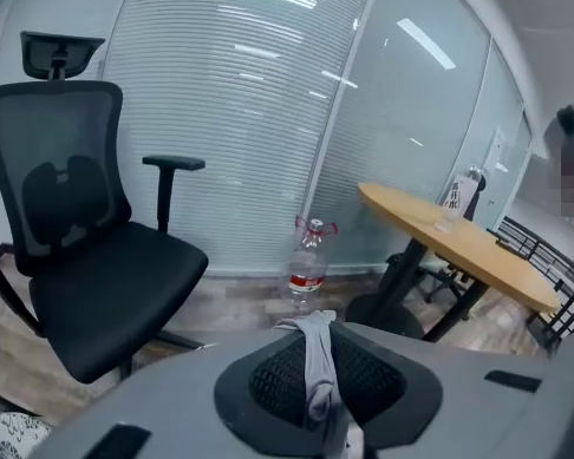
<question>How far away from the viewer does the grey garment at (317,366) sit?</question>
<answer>Seen from the camera, the grey garment at (317,366) lies at a depth of 0.09 m.</answer>
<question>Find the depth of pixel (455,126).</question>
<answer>The distance between the camera and pixel (455,126) comes out to 0.82 m.</answer>
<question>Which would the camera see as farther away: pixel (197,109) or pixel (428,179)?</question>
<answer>Between pixel (428,179) and pixel (197,109), the one that lies farther from the camera is pixel (428,179).</answer>
